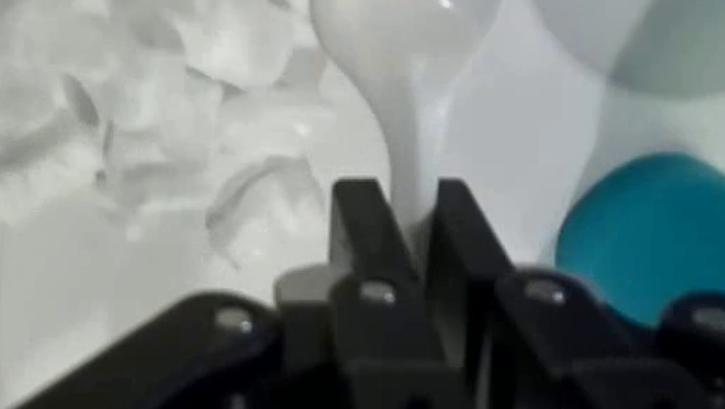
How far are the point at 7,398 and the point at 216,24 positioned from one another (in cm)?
12.7

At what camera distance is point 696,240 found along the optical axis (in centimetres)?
32.8

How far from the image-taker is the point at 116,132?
9.68 inches

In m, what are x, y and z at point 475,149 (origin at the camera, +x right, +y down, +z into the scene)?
(0.034, -0.017, 0.323)

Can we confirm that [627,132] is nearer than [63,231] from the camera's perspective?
No

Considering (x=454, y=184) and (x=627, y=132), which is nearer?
(x=454, y=184)

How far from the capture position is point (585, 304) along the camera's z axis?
132 millimetres

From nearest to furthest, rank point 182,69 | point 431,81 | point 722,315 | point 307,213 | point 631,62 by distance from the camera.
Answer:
1. point 722,315
2. point 431,81
3. point 182,69
4. point 307,213
5. point 631,62

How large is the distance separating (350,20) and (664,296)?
194 millimetres

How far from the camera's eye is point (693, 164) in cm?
35.7

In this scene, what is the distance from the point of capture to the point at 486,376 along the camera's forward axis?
13.6 cm

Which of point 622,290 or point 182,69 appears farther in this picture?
point 622,290

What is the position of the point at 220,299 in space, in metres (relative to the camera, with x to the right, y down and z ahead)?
(-0.017, 0.011, 0.124)

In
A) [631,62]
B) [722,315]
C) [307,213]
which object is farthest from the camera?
[631,62]

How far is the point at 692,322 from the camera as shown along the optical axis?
0.416 ft

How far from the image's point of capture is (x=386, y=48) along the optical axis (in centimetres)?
16.7

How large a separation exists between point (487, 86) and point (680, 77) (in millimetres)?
72

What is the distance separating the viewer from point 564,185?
13.79 inches

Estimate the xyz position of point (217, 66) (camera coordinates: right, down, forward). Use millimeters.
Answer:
(-36, -34, 250)

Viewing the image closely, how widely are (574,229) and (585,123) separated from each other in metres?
0.039

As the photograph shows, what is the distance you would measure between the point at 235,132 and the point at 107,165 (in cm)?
3.5

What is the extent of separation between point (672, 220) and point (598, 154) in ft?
0.101

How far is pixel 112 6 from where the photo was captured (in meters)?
0.225
